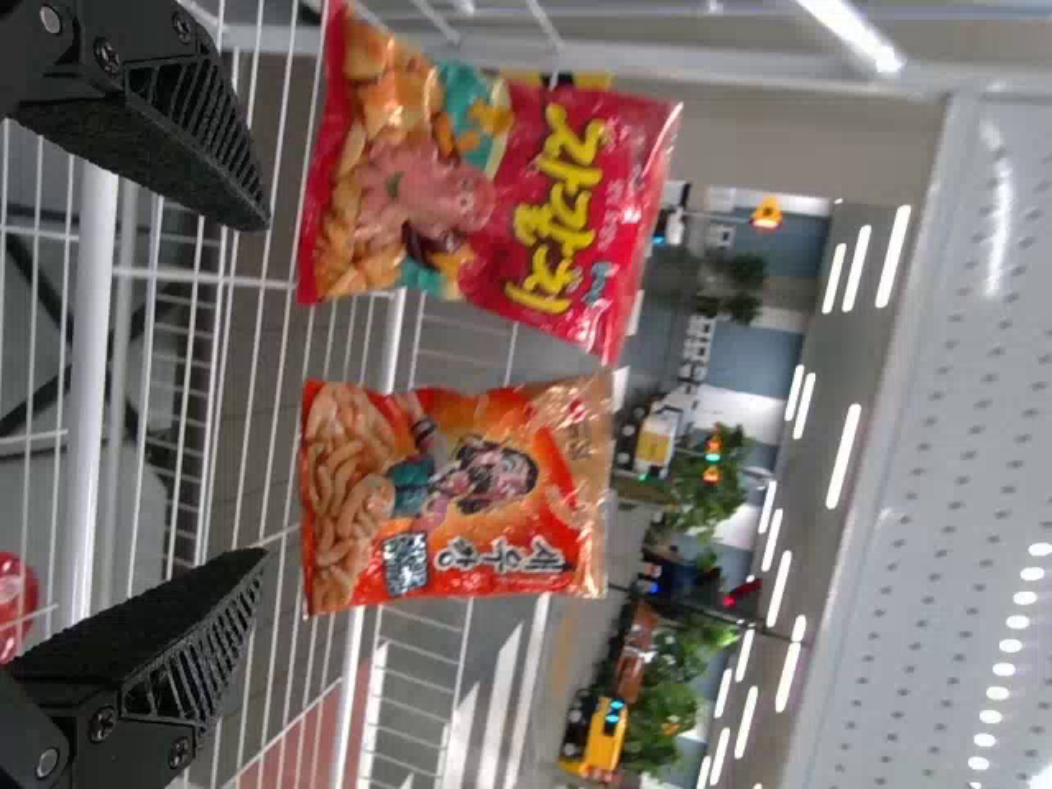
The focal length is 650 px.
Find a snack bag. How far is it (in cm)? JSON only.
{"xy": [439, 492], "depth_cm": 42.2}
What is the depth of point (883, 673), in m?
0.417
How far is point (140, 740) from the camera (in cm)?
11.4
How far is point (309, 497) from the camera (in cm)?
42.8
